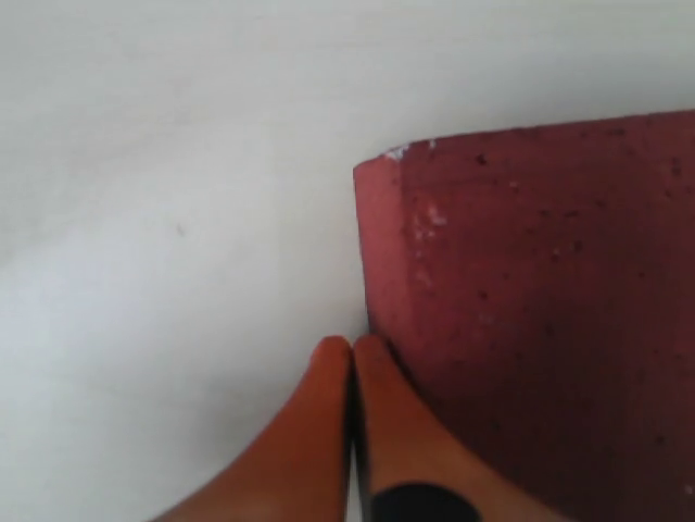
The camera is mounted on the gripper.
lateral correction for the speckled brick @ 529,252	right
